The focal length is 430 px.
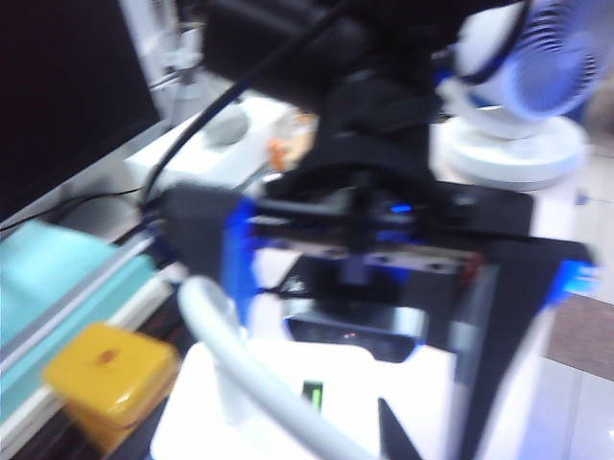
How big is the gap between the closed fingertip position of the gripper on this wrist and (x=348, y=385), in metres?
0.02

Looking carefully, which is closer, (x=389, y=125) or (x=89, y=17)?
(x=389, y=125)

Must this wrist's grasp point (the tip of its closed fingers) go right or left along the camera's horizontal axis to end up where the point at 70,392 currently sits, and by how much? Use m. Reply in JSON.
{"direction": "left", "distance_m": 0.155}

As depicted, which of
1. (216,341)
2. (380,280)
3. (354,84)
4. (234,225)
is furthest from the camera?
(380,280)

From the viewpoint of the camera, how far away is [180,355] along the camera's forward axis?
1.488 feet

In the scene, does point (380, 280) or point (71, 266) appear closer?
point (380, 280)

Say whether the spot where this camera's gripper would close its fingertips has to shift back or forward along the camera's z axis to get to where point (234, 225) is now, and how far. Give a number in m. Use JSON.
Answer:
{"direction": "forward", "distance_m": 0.052}

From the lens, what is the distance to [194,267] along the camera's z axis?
14.7cm

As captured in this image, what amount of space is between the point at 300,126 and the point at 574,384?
1.00 m

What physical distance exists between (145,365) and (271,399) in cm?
26.4

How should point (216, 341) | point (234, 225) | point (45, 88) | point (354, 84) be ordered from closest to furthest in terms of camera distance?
point (216, 341)
point (234, 225)
point (354, 84)
point (45, 88)

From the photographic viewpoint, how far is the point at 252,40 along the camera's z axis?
0.18 m

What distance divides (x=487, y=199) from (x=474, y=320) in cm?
52.6

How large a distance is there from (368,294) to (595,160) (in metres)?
2.17

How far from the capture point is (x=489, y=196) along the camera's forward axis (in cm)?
62.4

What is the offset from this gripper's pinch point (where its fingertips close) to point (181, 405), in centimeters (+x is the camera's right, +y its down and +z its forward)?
(-1.8, -0.2, -0.5)

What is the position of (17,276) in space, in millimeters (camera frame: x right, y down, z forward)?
(-301, 46, 442)

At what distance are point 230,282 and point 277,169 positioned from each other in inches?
20.82

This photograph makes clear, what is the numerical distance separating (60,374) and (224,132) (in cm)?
36.9

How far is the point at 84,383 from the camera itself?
296 mm

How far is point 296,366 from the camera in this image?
0.10m

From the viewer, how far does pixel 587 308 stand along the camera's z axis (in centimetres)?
133.5

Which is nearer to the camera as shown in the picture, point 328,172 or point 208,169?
point 328,172

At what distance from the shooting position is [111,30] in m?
0.43

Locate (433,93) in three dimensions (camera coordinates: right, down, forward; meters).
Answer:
(0.050, -0.059, 0.187)

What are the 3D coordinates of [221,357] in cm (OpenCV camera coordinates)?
(-1.6, 2.1, 7.2)

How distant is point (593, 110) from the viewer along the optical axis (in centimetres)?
235.0
